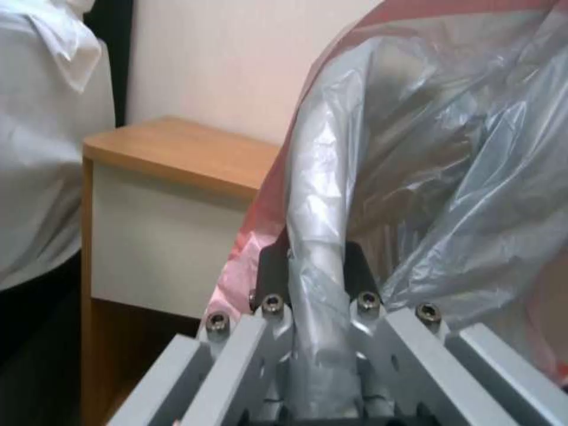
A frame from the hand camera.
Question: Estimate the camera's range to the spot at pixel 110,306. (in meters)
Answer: roughly 0.464m

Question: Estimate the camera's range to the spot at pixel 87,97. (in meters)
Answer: roughly 0.461m

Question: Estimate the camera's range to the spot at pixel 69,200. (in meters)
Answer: roughly 0.445m

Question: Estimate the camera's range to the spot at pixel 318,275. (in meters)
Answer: roughly 0.107m

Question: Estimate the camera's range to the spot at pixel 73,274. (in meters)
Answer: roughly 0.541m

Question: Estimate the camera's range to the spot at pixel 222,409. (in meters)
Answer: roughly 0.067m

